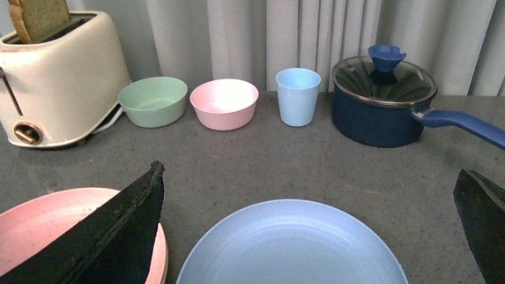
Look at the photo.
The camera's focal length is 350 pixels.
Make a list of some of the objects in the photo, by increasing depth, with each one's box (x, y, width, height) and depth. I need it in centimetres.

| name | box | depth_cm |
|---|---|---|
| glass pot lid | [332, 45, 105, 62] | 57.1 |
| light blue cup | [276, 68, 45, 59] | 62.8 |
| pink bowl | [189, 78, 70, 53] | 65.0 |
| green bowl | [118, 77, 70, 51] | 65.9 |

